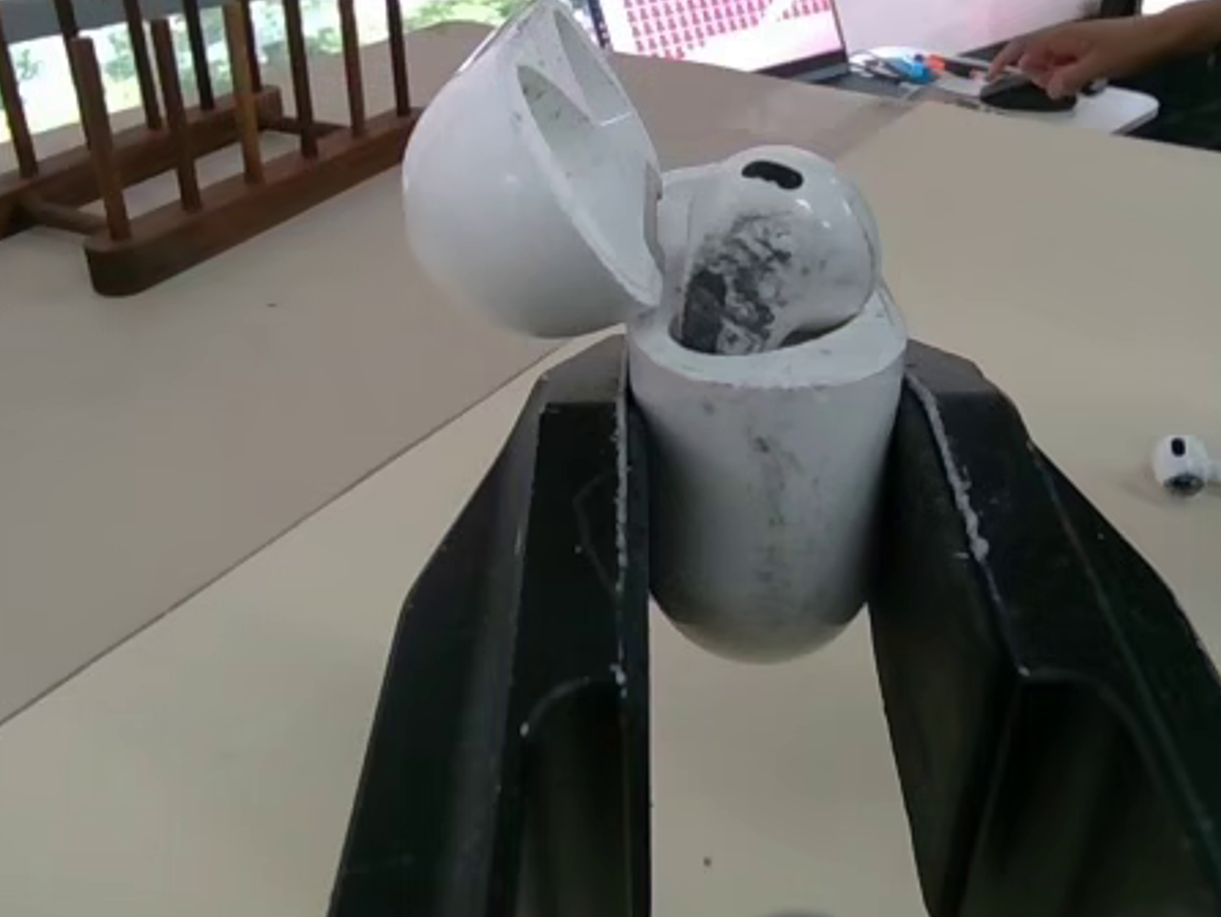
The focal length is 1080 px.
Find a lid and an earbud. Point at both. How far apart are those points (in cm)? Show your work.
Lid: pixel (529, 160), depth ≈ 6.6 cm
Earbud: pixel (784, 236), depth ≈ 7.7 cm
Difference across the image ≈ 1.7 cm
Depth difference = 7.7 − 6.6 = 1.1 cm
Total distance = √(difference across the image² + depth difference²) = √(1.7² + 1.1²) = 2.0 cm
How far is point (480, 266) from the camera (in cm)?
6.9
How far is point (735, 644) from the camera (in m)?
0.083
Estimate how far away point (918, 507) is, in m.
0.073
